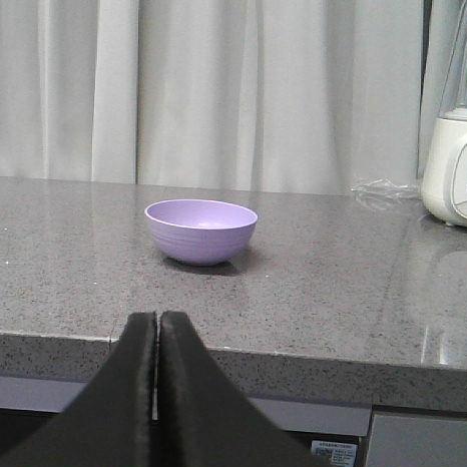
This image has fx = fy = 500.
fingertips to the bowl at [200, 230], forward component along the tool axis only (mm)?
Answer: 391 millimetres
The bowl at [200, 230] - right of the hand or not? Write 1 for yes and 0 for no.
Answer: 1
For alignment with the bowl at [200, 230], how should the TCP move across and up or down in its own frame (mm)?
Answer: 47 millimetres right; 126 millimetres down
